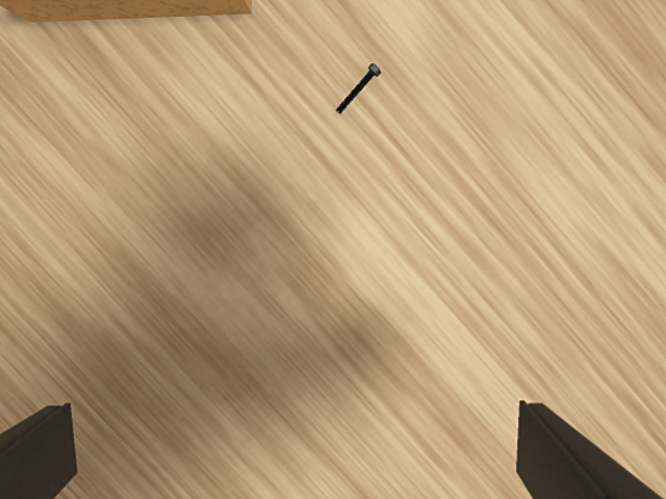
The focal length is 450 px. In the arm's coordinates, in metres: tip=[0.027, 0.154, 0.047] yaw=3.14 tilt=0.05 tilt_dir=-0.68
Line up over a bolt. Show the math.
Bolt: at (359, 86)
Going straight down, the gripper lands at: (327, 314)
Gap right in the image ≈ 0.014 m
Gap up in the image ≈ 0.092 m
Image right, in the arm's axes = (cos(yaw), sin(yaw)) = (cos(3.14), sin(3.14)) = (-1.000, 0.002)
Image up, in the arm's axes = (-sin(yaw), cos(yaw)) = (-0.002, -1.000)
Move = gap right × image right + gap up × image up = 0.014 × (-1.000, 0.002) + 0.092 × (-0.002, -1.000) = (-0.014, -0.092) m
Target = tip + move = (0.027, 0.154) + (-0.014, -0.092) = (0.013, 0.062) m
Distance to move = √((-0.014)² + (-0.092)²) = 0.093 m
Lined up before moving (within 0.02 m)? 0.093 ≥ 0.02, so no
